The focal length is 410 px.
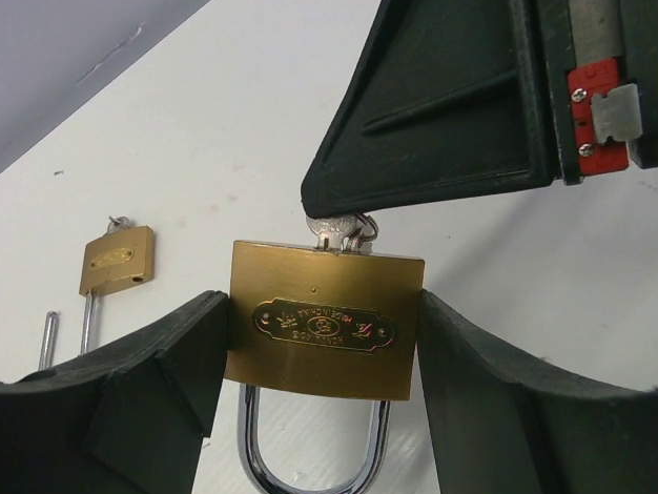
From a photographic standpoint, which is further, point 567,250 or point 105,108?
point 105,108

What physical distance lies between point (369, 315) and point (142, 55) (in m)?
0.480

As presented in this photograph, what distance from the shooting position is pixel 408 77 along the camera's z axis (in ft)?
0.357

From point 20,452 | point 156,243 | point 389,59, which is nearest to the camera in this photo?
point 20,452

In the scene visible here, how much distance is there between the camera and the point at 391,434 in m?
0.218

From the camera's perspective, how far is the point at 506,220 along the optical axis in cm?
25.6

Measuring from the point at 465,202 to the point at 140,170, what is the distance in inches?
11.35

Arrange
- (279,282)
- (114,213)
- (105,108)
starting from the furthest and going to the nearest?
1. (105,108)
2. (114,213)
3. (279,282)

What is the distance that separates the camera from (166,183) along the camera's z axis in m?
0.362

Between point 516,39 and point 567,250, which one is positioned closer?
point 516,39

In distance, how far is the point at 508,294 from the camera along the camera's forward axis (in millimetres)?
234

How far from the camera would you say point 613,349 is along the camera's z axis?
0.676 feet

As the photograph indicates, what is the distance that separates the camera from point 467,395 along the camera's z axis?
85mm

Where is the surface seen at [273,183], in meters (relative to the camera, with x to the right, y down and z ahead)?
(-0.043, -0.050, 0.326)

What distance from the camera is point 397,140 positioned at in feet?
0.377

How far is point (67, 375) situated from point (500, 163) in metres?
0.100

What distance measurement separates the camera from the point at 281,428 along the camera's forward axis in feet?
0.777

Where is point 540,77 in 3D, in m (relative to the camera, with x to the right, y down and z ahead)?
(0.041, -0.033, 0.080)

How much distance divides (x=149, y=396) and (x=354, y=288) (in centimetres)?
6.8

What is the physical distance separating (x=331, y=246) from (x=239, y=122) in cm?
26.9

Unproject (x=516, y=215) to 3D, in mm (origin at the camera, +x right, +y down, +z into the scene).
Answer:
(118, -19, 255)

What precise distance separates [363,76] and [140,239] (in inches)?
10.31

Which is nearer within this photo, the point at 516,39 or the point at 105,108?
the point at 516,39
